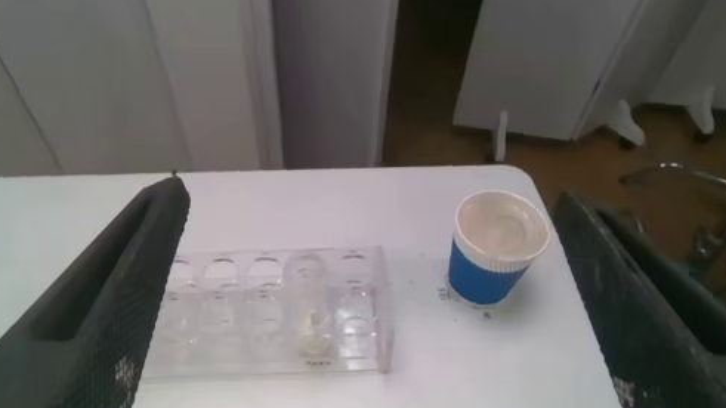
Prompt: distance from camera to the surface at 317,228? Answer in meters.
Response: roughly 0.501 m

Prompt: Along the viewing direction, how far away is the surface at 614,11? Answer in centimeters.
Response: roughly 134.9 cm

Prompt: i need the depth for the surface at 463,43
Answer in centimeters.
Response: roughly 208.8 cm

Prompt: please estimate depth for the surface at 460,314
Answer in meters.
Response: roughly 0.444 m

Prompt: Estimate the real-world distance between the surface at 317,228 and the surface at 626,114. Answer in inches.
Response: roughly 59.9 in

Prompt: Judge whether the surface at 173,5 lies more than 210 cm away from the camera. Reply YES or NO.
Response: NO

